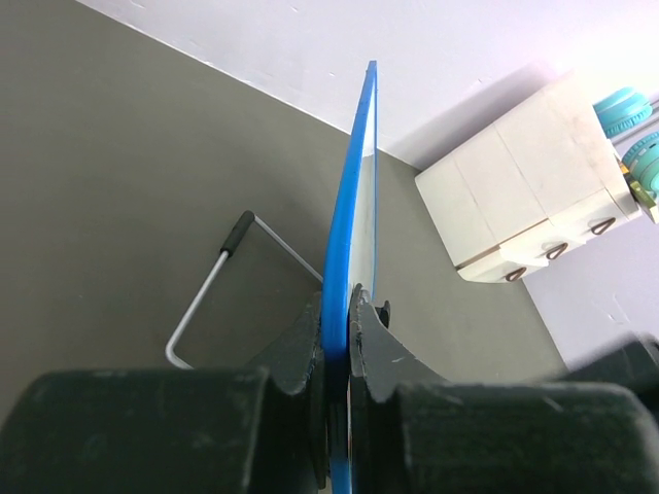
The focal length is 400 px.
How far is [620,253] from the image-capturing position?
80.2 cm

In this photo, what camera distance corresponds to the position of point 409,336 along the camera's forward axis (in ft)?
1.474

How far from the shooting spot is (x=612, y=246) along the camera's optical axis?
2.665ft

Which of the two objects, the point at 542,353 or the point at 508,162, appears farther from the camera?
the point at 542,353

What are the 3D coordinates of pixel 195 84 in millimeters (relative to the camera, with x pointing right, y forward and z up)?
(-137, 393, 160)

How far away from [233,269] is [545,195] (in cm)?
46.3

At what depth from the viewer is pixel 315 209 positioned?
440mm

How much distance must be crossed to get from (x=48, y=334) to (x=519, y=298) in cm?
79.9

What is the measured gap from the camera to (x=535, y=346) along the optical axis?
2.430 ft

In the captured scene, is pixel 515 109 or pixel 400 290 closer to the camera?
pixel 400 290

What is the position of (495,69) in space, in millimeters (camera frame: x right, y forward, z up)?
(229, 568, 254)

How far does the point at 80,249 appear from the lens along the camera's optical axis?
23.8cm

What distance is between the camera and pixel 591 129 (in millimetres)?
535

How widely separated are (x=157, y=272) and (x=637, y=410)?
0.275 metres

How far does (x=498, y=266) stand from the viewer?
2.094 ft

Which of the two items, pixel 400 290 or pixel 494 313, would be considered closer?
pixel 400 290

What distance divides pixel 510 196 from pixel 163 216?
49.7cm

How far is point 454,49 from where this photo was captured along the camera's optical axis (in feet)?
1.675

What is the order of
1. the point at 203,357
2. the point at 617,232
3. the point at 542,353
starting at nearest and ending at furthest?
1. the point at 203,357
2. the point at 542,353
3. the point at 617,232

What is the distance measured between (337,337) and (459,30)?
0.505m

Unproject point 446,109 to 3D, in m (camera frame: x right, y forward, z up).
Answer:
(0.172, 0.618, 0.213)

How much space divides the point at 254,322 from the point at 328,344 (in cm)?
21.8

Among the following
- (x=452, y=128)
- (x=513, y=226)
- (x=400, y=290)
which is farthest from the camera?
(x=452, y=128)
